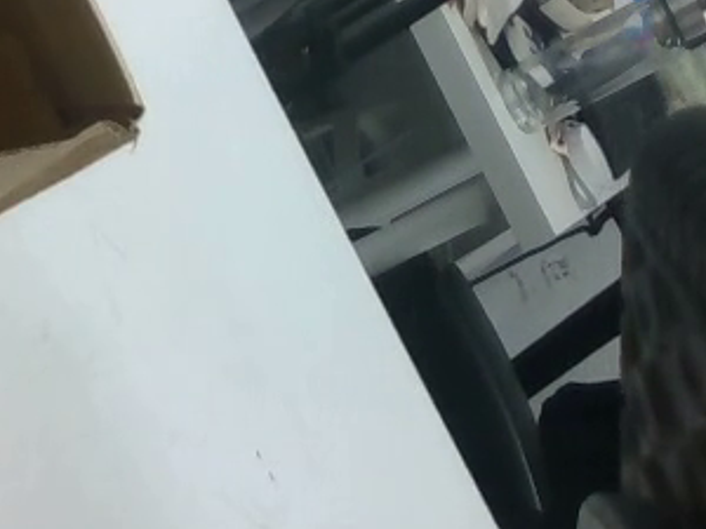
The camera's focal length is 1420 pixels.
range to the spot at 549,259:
2.77m.
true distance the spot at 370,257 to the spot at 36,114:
1.08m.
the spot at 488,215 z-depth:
1.39m.
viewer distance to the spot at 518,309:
2.81m.
